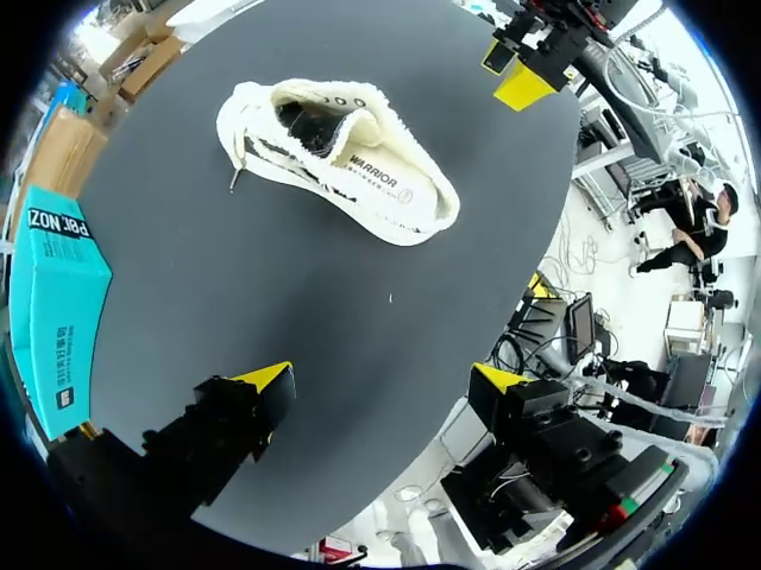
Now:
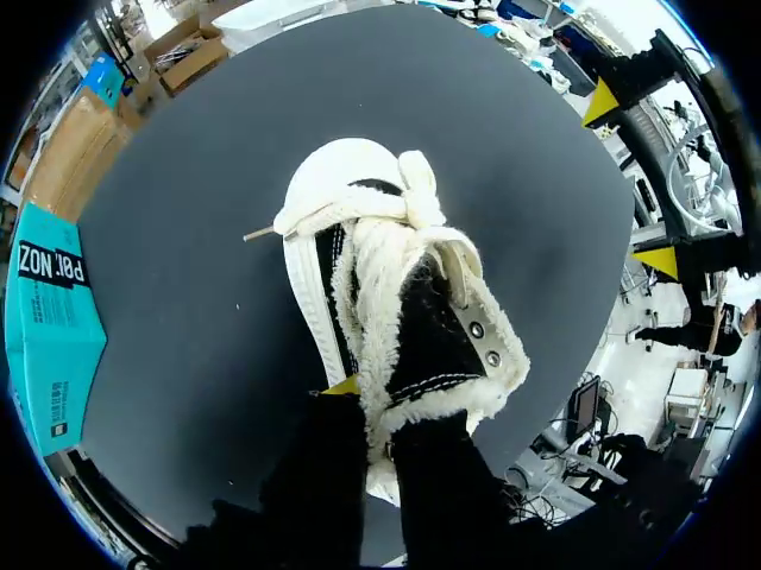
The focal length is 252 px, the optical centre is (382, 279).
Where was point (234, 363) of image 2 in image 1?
[230, 238]
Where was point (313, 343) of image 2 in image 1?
[295, 203]
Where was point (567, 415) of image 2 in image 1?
[565, 332]
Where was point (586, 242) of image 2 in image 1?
[528, 126]
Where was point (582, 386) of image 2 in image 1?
[574, 303]
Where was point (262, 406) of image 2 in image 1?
[254, 271]
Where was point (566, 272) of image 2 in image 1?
[510, 144]
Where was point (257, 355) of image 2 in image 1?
[249, 224]
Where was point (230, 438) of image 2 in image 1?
[226, 318]
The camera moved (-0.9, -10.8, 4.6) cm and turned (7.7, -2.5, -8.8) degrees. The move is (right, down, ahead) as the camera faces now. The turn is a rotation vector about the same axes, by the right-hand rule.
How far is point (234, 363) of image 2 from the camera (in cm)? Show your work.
In image 1: (230, 238)
Lens distortion: too large to triangulate
Depth by eye ≈ 18.4 cm
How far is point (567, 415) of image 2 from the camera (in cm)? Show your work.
In image 1: (565, 332)
Lens distortion: too large to triangulate
Depth by eye ≈ 67.8 cm
